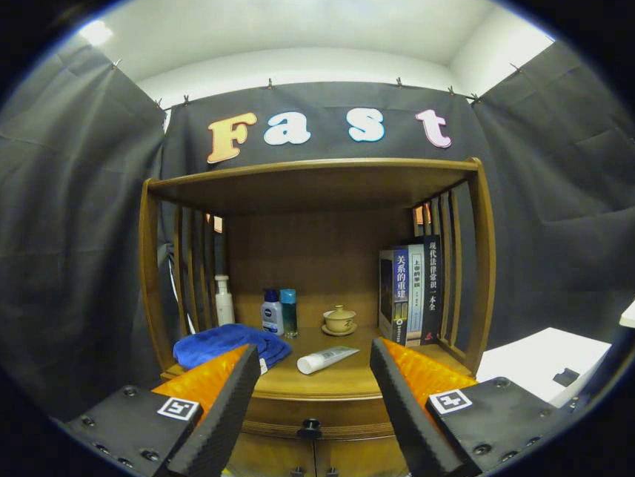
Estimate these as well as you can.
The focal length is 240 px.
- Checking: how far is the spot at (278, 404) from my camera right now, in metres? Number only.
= 0.303
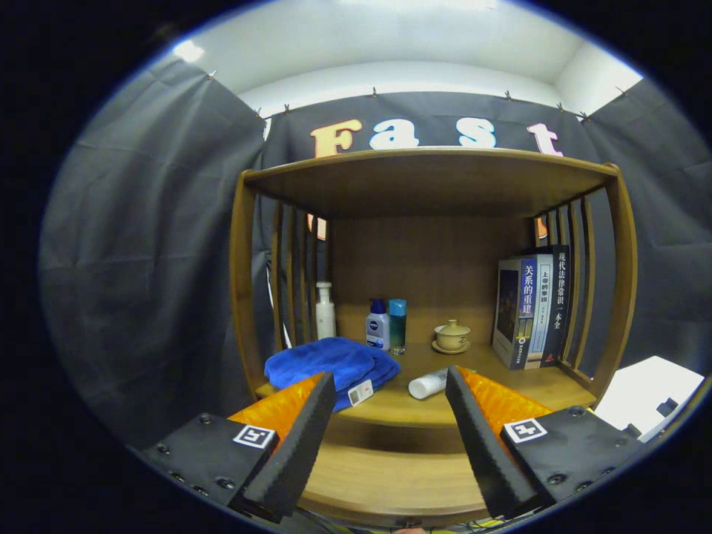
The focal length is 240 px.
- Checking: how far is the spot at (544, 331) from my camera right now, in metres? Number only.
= 0.346
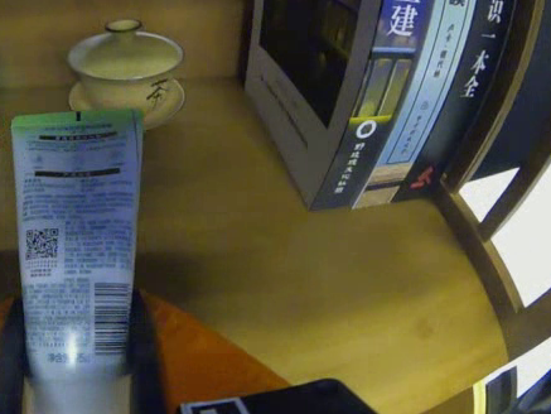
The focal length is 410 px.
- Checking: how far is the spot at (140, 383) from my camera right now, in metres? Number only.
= 0.090
